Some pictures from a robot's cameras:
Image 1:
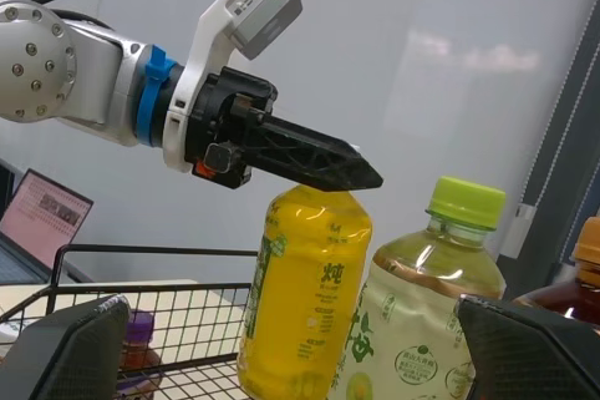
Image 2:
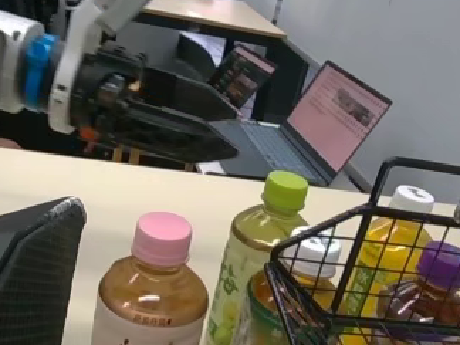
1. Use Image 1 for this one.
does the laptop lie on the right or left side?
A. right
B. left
B
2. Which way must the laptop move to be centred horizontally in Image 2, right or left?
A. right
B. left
B
